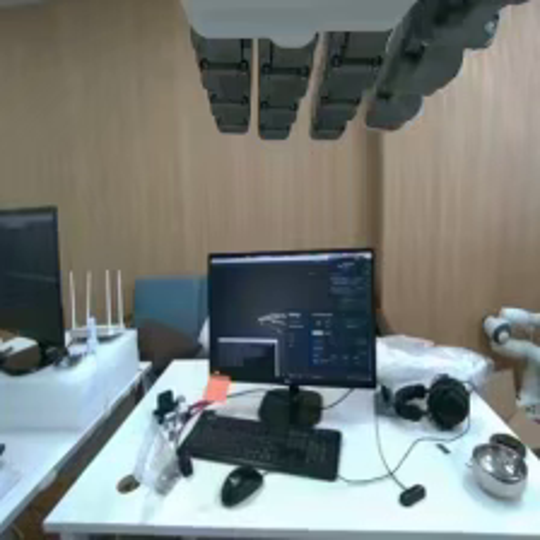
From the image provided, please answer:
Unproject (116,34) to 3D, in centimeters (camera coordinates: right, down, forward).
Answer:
(-128.3, -144.5, 268.4)

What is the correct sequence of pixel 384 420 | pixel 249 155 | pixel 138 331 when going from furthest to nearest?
pixel 249 155 > pixel 138 331 > pixel 384 420

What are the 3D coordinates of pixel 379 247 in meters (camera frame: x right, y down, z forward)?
(0.819, -0.126, 2.546)

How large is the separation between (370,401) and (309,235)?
1.668m

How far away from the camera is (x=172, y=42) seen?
2.641 metres

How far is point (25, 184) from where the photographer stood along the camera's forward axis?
2860 millimetres

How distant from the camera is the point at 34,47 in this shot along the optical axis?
2771mm

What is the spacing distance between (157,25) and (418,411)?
280.5cm

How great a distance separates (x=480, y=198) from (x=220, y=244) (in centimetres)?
200.9

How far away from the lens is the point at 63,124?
2.788 m

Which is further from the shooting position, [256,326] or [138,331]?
[138,331]

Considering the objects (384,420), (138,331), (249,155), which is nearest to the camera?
(384,420)

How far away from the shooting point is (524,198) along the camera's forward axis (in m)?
2.425

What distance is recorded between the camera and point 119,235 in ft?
9.171

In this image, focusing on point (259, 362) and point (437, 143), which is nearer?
point (259, 362)

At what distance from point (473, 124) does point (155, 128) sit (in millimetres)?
2458

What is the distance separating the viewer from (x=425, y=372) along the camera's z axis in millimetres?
1091

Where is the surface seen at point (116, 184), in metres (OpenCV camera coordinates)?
(-1.321, -0.536, 2.775)

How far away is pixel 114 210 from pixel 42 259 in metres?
1.930

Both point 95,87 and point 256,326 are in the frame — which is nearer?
point 256,326

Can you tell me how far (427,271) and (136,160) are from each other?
2.426 meters

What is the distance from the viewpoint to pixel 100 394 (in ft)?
3.684

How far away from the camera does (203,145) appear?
2.700m
